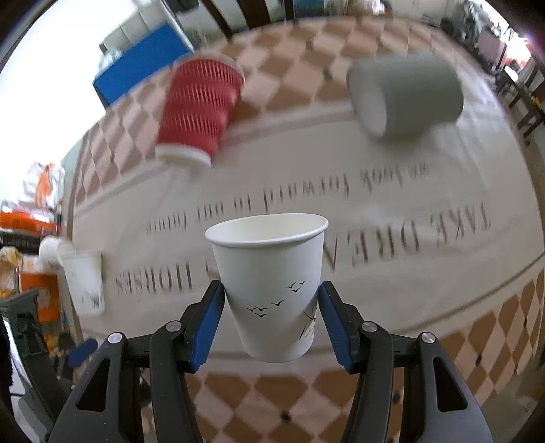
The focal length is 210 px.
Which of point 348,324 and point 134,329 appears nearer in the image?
point 348,324

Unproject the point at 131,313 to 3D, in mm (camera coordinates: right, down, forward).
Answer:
(-191, 112, 226)

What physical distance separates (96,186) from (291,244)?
1.300 ft

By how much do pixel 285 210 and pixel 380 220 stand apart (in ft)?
0.30

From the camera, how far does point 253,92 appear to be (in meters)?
0.23

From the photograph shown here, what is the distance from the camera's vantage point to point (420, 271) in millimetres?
162

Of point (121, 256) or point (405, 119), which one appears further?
point (121, 256)

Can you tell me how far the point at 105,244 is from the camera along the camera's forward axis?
0.836 feet

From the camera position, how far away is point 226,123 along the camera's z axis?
0.666 feet

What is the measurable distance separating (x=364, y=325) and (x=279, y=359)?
6.6 centimetres

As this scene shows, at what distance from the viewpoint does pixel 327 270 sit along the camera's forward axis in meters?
0.18

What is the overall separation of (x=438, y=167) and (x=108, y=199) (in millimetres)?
460

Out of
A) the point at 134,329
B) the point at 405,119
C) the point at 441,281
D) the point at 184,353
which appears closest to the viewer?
the point at 184,353

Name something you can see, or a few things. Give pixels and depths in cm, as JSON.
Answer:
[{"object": "red ribbed cup", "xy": [197, 112], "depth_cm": 17.0}, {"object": "grey cup", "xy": [405, 93], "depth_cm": 11.6}]

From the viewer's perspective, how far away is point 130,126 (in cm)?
28.1

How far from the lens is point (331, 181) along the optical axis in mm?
193

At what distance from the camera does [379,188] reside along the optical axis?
18.2cm

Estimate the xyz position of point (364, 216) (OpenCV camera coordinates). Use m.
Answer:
(0.087, -0.014, 0.182)
